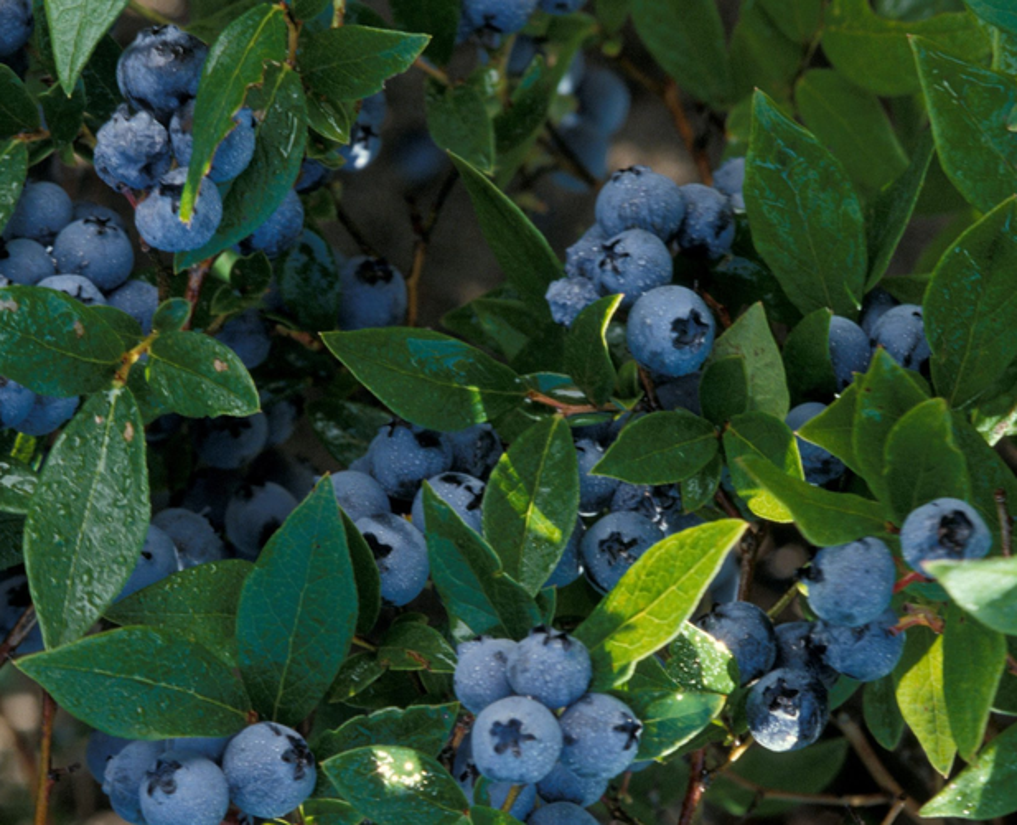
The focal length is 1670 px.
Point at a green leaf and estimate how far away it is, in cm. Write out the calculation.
Pixel: (88, 515)
Edge pixels: (51, 647), (117, 390)
Size in pixels = sqrt((117 - 51)**2 + (647 - 390)**2) = 265 px
Real size ~ 4.2 cm
Distance = focal length * real size / size in pixels = 1670 * 4.2 / 265 = 26.5 cm
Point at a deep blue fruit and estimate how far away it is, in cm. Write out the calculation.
Pixel: (269, 769)
Edge pixels: (251, 726), (287, 812)
Size in pixels = sqrt((287 - 251)**2 + (812 - 726)**2) = 93 px
Real size ~ 1.5 cm
Distance = focal length * real size / size in pixels = 1670 * 1.5 / 93 = 26.9 cm
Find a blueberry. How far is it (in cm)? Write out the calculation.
Pixel: (396, 556)
Edge pixels: (381, 513), (412, 599)
Size in pixels = sqrt((412 - 381)**2 + (599 - 513)**2) = 91 px
Real size ~ 1.6 cm
Distance = focal length * real size / size in pixels = 1670 * 1.6 / 91 = 29.4 cm
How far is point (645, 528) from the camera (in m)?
0.284
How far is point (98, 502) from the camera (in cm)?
26.8
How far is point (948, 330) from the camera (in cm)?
26.4
